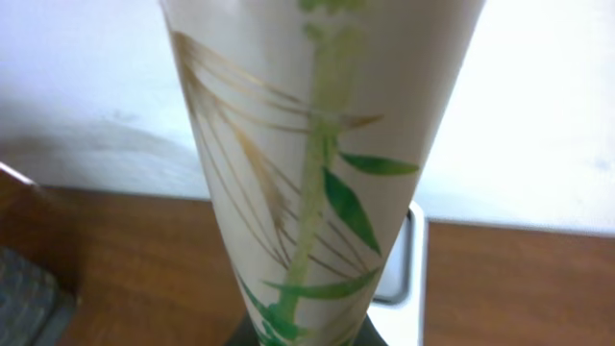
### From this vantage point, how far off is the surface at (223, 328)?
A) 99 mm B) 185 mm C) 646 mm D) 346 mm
D

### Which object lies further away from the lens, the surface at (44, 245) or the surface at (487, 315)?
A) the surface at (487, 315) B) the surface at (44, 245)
B

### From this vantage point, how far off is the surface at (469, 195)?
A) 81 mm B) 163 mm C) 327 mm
C

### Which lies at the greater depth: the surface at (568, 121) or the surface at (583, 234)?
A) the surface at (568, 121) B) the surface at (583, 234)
B

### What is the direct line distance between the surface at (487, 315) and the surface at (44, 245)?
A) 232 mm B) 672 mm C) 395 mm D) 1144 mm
B

